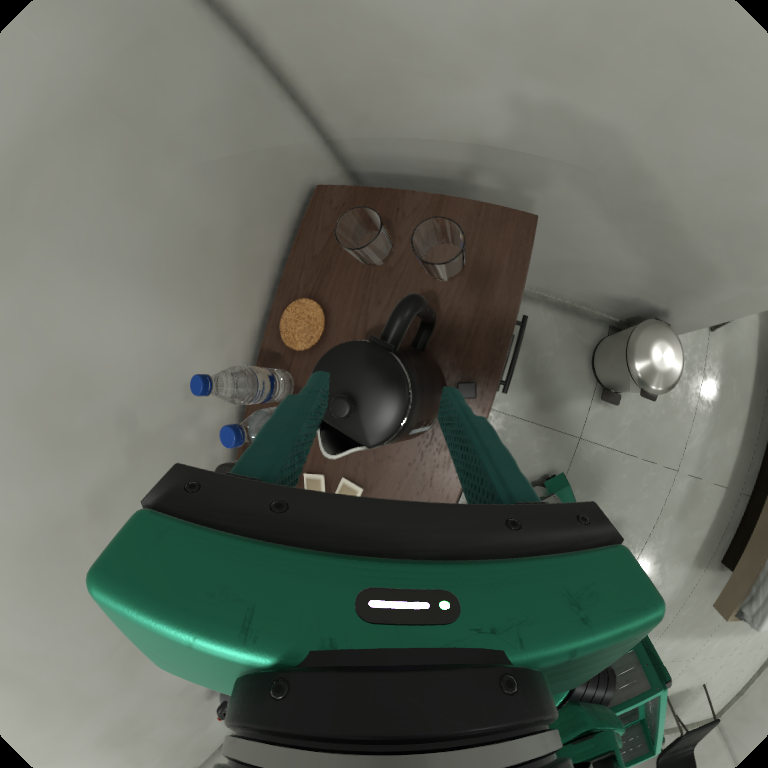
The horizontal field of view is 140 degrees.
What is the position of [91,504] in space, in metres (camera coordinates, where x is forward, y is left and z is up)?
(0.304, 0.445, -0.183)

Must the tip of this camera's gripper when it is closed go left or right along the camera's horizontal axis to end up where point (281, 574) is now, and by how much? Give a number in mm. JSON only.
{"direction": "left", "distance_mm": 20}

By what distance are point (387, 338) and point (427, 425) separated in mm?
159

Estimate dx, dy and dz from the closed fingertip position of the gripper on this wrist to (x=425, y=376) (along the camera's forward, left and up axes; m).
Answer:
(0.175, -0.050, 0.017)

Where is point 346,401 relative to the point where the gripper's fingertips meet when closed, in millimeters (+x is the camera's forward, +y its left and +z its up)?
(98, 37, -9)

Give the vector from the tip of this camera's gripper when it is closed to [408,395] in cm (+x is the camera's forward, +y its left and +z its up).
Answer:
(10.6, -2.4, -0.4)

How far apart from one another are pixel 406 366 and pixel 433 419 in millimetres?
141

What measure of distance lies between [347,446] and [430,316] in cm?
19.9

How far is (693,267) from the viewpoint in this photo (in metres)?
0.454

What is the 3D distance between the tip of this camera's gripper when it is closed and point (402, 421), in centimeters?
11.3

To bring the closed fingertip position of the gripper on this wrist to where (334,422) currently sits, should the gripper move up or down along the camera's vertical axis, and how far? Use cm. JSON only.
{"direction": "down", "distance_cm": 3.4}

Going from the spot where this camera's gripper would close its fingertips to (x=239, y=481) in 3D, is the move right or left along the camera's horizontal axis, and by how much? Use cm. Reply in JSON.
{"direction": "left", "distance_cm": 3.8}

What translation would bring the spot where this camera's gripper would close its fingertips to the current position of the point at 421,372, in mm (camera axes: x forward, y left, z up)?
(165, -44, 22)

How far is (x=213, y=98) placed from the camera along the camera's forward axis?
27.8 centimetres

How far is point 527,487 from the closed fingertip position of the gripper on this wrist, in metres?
0.121

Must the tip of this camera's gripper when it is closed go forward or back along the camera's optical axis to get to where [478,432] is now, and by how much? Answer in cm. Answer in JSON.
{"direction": "back", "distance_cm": 6.5}

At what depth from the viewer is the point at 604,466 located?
1098 mm

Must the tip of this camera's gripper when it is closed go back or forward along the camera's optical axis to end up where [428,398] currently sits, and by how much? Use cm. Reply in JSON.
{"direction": "forward", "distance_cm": 17.5}

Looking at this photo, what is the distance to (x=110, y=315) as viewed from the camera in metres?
0.294

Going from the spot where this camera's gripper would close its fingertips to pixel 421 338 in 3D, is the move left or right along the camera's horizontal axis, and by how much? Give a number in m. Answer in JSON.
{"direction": "right", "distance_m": 0.055}
